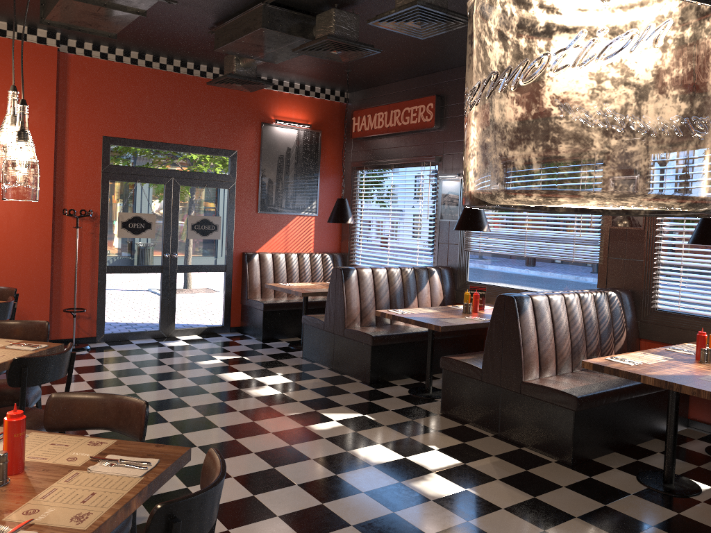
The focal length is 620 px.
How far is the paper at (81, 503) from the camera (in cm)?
195.5
